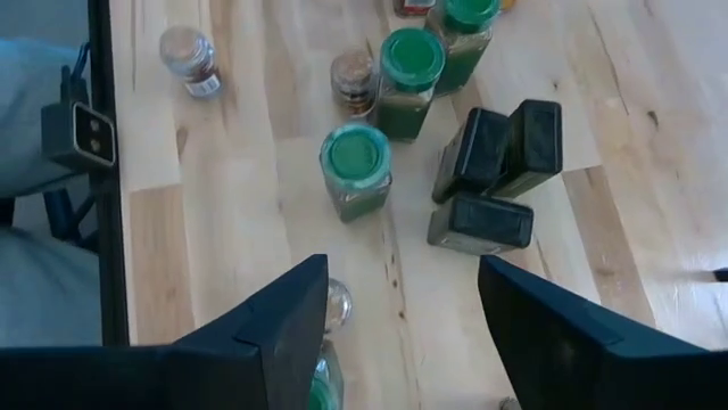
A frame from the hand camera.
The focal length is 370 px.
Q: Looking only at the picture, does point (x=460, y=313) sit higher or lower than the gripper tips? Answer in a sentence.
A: Point (x=460, y=313) is lower in the picture.
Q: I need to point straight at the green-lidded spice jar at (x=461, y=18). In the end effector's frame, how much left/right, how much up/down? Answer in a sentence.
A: The alignment correction needed for the green-lidded spice jar at (x=461, y=18) in the tool frame is 2.1 in to the right and 3.5 in up.
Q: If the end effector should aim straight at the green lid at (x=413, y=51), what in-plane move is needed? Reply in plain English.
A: 0.7 in to the right and 2.6 in up in the end effector's frame.
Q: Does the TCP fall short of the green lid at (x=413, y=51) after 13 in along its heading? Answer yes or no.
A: No
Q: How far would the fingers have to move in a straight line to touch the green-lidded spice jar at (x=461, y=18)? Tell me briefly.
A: About 8.7 in.
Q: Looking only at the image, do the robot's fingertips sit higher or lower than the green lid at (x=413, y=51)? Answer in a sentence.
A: The robot's fingertips are lower in the image.
